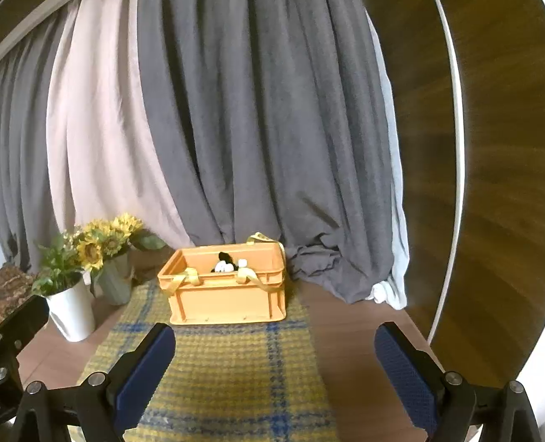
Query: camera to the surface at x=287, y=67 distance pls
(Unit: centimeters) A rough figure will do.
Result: around 58 cm
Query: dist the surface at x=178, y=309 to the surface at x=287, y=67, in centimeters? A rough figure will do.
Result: around 66 cm
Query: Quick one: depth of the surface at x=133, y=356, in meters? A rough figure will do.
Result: around 0.07 m
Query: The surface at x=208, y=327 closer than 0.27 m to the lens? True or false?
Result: false
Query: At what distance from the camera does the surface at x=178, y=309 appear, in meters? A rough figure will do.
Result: around 0.56 m
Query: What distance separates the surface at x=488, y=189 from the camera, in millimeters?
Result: around 290 mm
